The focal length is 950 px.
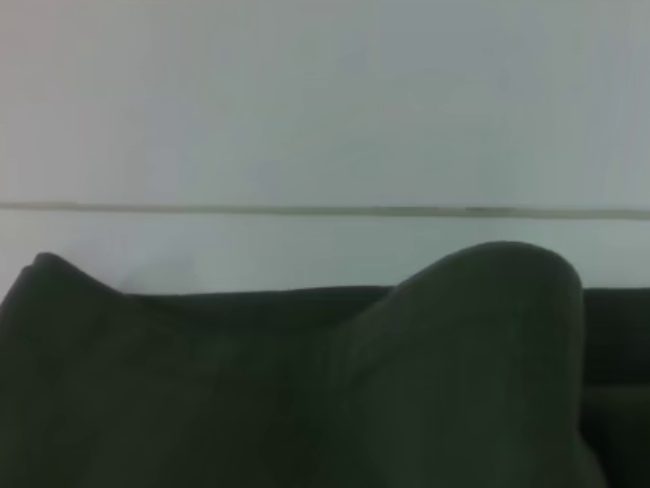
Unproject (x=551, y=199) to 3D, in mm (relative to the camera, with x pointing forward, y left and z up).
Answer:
(316, -76, 15)

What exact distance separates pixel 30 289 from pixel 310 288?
3.61 inches

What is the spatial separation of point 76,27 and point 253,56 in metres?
0.11

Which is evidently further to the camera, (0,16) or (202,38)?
(0,16)

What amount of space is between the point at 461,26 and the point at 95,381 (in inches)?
7.88

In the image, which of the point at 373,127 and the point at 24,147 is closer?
the point at 373,127

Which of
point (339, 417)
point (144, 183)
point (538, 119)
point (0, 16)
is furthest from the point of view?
point (0, 16)

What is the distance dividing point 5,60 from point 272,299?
0.24m

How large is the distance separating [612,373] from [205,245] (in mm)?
163

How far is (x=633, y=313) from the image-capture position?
10.68 inches

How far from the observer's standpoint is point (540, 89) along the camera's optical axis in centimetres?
35.0

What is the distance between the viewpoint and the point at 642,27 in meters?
0.35

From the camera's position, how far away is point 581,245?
0.30m

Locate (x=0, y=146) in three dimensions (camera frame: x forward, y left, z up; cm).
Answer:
(44.6, 14.5, 4.4)

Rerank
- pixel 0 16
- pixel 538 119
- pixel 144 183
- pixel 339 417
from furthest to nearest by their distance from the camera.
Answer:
pixel 0 16 → pixel 144 183 → pixel 538 119 → pixel 339 417

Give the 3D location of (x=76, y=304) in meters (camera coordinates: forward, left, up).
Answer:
(0.324, 0.082, -0.020)

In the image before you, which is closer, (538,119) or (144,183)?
(538,119)

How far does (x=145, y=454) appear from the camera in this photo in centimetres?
28.3

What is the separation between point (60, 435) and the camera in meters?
0.29

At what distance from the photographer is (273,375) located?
298 millimetres

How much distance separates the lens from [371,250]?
0.33m

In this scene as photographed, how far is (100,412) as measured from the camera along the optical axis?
29.5 cm

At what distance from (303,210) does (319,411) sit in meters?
0.09
